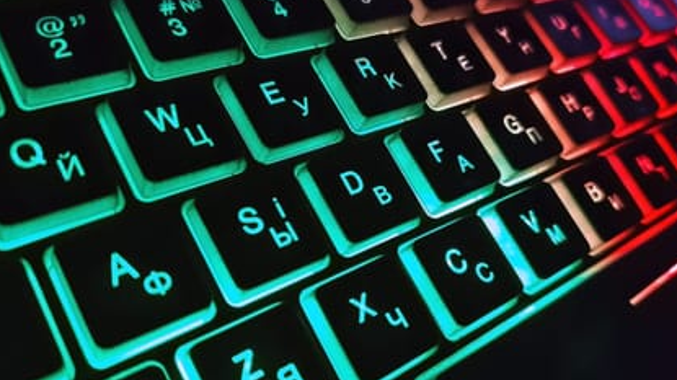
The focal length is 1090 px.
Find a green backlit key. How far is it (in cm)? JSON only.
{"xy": [129, 286], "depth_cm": 11.0}
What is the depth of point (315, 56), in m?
0.136
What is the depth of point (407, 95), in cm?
13.9
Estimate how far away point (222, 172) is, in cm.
12.1
